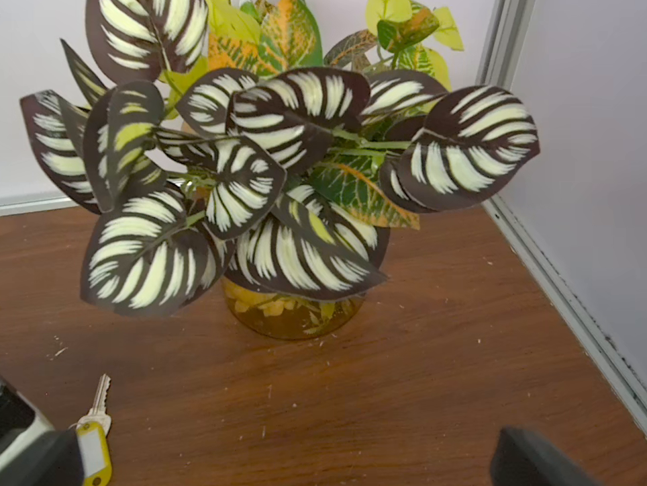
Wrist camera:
If the rule is 'grab the potted plant unless it is closer to the camera than the amber vase', should the potted plant be grabbed? no
Suppose a laser rangefinder on the camera measures both. Which reflection returns sooner, the potted plant or the amber vase? the potted plant
